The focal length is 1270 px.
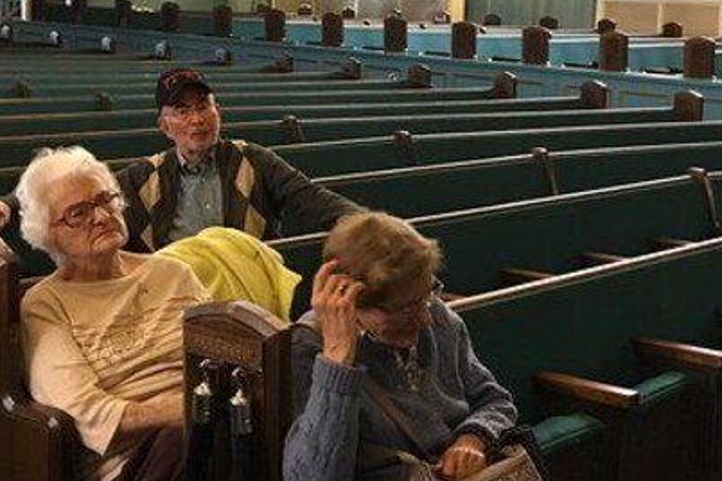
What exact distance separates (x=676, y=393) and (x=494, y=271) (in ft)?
3.11

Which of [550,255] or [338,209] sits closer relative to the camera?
[338,209]

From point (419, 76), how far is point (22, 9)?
1011 centimetres

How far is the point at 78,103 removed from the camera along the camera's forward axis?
6.64 metres

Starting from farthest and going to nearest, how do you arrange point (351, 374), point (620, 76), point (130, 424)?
point (620, 76)
point (130, 424)
point (351, 374)

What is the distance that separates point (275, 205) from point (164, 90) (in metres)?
0.45

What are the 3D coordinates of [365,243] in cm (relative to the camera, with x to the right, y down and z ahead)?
(1, 0, 214)

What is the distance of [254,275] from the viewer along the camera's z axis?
2953 millimetres

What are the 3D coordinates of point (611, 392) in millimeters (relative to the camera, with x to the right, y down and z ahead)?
(581, 352, 2929)

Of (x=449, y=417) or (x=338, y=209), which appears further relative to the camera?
(x=338, y=209)

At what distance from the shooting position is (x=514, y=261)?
4.11 metres

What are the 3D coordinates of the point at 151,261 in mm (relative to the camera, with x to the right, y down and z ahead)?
(-441, 42, 2744)

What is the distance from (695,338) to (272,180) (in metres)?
1.32

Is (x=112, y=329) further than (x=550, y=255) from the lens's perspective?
No

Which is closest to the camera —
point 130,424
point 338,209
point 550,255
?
point 130,424

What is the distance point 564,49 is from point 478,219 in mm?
8202

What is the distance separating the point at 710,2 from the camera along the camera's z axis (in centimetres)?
1484

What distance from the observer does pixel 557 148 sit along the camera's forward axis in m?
6.13

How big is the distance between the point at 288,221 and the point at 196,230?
29cm

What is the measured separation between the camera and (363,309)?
2155 mm

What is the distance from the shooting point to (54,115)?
19.1 ft

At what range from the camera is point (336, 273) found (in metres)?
2.12

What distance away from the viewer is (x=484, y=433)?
2.23m
